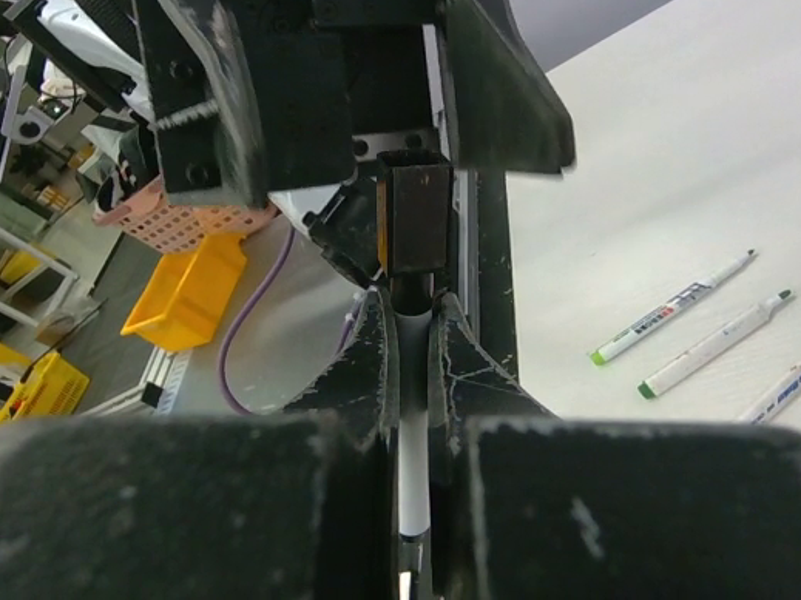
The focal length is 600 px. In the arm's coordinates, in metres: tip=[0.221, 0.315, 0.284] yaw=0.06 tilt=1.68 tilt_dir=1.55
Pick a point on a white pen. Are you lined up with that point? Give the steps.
White pen: pixel (757, 315)
Going straight down, the gripper lands at: (418, 299)
Offset right in the picture ≈ 0.068 m
Offset up in the picture ≈ 0.140 m (measured in the arm's xy plane; from this camera angle, the point appears below the landing spot)
Picture right, in the arm's axes = (cos(yaw), sin(yaw)) = (cos(0.06), sin(0.06)) = (0.998, 0.060)
Picture up, in the arm's axes = (-sin(yaw), cos(yaw)) = (-0.060, 0.998)
Move = offset right × picture right + offset up × picture up = 0.068 × (0.998, 0.060) + 0.140 × (-0.060, 0.998) = (0.059, 0.144) m
New position = tip + move = (0.221, 0.315) + (0.059, 0.144) = (0.280, 0.459) m
Length of the move = √(0.059² + 0.144²) = 0.156 m
Lined up (within 0.02 m)? 0.156 ≥ 0.02, so no
